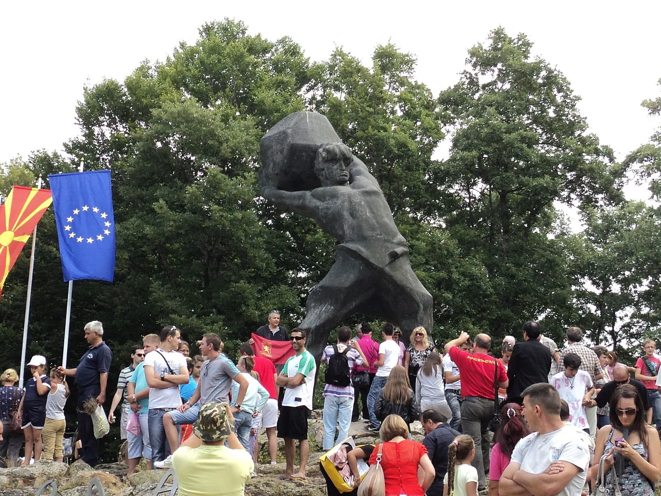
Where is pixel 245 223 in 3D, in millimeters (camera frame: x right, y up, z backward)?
(-2481, 712, -23999)

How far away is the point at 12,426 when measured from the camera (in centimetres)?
1187

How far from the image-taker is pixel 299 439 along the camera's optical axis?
9857mm

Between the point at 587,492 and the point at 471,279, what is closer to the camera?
the point at 587,492

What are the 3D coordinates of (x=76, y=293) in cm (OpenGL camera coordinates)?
(-837, -151, -2706)

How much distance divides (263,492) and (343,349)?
7.51 feet

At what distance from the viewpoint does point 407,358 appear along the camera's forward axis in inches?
452

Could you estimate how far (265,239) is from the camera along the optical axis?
25578 millimetres

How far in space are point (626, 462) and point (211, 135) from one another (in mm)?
20507

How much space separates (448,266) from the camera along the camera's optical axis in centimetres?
2508

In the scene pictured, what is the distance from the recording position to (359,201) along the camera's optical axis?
547 inches

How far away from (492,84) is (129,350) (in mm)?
14832

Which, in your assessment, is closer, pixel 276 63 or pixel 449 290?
pixel 449 290

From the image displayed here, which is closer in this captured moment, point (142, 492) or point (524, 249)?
point (142, 492)

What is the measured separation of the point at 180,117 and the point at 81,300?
7.54 metres

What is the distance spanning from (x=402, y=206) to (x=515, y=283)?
4.89 m

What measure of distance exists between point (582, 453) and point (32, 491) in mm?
7926

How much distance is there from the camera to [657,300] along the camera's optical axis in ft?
76.0

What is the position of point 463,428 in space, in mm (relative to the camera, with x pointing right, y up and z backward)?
(1394, -1901, -8575)

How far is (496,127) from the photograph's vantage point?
84.2 feet

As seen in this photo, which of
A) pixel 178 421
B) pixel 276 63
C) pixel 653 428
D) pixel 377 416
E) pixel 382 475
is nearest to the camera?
pixel 653 428

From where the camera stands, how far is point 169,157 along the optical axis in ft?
84.0

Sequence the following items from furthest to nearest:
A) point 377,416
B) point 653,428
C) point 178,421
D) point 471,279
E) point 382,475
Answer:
point 471,279, point 377,416, point 178,421, point 382,475, point 653,428
